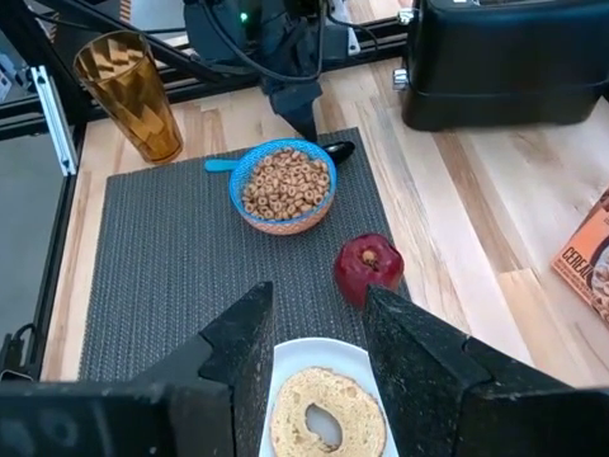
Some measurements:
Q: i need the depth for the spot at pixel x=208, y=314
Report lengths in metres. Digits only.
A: 0.455
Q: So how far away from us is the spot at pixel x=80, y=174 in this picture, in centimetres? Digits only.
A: 60.5
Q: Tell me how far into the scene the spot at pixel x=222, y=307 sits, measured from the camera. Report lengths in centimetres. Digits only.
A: 45.7
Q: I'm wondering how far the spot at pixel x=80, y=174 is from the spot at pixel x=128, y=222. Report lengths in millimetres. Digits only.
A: 144
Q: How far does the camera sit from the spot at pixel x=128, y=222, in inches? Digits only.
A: 21.3
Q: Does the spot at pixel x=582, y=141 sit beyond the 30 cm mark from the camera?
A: Yes
